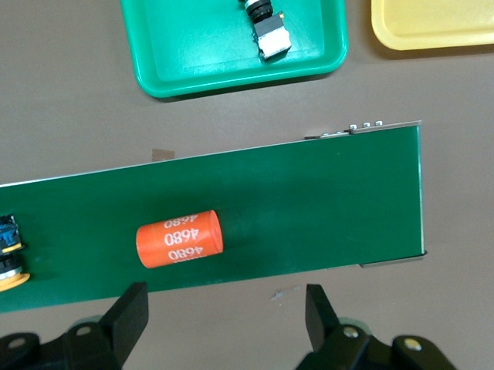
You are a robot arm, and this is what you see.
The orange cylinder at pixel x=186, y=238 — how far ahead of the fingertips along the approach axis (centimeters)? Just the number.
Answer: 12.1
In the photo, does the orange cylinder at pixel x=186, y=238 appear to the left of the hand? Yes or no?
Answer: yes
